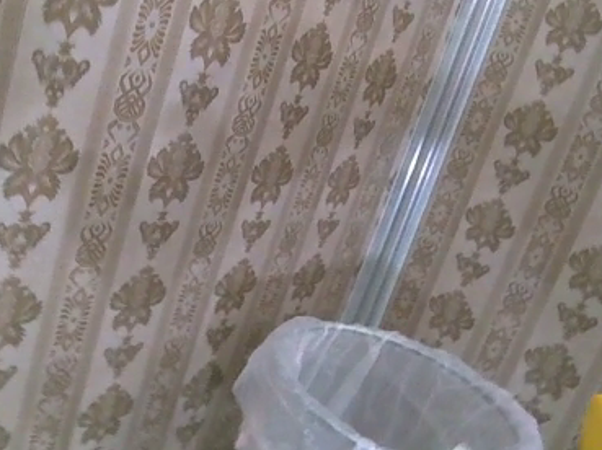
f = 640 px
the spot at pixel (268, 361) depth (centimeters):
62.0
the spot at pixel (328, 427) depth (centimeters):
54.9
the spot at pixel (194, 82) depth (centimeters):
55.5
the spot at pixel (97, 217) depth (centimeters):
53.4
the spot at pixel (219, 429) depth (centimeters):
83.3
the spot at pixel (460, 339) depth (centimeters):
89.3
